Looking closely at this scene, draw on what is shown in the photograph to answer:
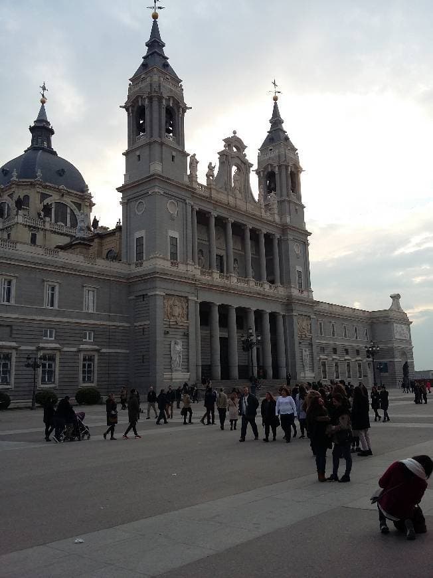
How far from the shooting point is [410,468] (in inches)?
269

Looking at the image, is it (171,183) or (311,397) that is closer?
(311,397)

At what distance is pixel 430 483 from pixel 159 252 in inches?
1551

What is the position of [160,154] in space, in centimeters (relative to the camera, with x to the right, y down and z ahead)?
(-522, -1252, 4962)

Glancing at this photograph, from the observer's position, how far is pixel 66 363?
42.2m

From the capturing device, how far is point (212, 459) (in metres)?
14.2

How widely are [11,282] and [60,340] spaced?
19.5ft

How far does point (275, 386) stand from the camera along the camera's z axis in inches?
2127

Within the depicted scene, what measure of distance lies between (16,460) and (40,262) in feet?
94.3

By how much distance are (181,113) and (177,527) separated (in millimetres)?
50045

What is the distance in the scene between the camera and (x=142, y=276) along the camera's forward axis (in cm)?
4731

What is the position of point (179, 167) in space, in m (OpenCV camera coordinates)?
(-3.56, -11.72, 51.56)

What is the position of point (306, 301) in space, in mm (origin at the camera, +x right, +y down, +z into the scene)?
(11045, 1508, 65438)

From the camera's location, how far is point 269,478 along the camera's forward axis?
11273 mm

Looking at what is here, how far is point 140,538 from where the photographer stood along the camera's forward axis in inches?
282

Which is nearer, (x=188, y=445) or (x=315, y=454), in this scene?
(x=315, y=454)

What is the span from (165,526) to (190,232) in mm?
44976

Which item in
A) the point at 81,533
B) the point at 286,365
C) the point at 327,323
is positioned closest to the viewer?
the point at 81,533

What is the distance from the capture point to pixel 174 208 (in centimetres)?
5047

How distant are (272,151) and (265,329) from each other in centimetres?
2491

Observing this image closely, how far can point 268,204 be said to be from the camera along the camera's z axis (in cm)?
6619

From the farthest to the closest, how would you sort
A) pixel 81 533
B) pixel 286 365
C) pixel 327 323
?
pixel 327 323
pixel 286 365
pixel 81 533

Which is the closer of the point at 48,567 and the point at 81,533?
the point at 48,567
